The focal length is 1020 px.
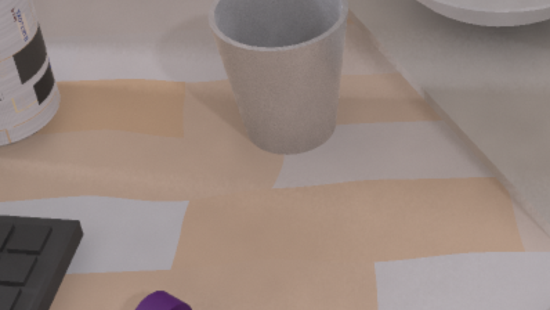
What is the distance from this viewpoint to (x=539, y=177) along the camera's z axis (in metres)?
0.499

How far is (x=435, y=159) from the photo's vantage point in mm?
527

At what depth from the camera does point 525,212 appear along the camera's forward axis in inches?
19.41

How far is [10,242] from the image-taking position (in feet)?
1.607

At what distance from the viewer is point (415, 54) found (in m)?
0.585
